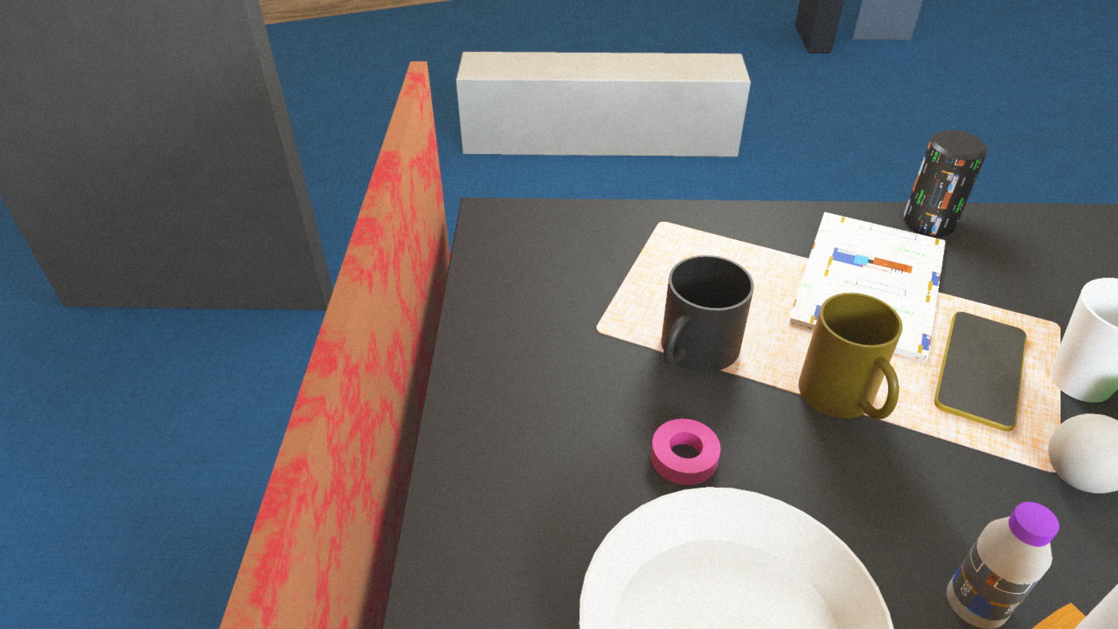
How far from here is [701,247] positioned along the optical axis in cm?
102.3

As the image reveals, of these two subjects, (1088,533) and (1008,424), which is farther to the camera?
(1008,424)

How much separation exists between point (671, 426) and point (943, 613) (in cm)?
27.9

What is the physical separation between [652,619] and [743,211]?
59.7 cm

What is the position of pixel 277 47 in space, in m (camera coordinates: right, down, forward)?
(-0.991, -0.941, 2.836)

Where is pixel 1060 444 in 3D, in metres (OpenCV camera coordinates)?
(0.459, 0.119, 0.738)

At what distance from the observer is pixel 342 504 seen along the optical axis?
641mm

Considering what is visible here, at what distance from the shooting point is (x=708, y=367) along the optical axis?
0.862 meters

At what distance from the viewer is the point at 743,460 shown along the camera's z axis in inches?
30.86

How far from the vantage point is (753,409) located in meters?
0.830

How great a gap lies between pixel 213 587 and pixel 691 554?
0.975 m

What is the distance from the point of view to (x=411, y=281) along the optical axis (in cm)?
90.7

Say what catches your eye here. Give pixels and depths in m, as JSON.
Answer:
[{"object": "ball", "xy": [1087, 452], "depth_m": 0.716}]

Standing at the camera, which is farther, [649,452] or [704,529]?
[649,452]

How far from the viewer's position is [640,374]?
0.866m

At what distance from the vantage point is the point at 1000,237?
3.414 ft

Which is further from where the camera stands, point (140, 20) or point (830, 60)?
point (830, 60)

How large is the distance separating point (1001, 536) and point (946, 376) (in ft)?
0.896
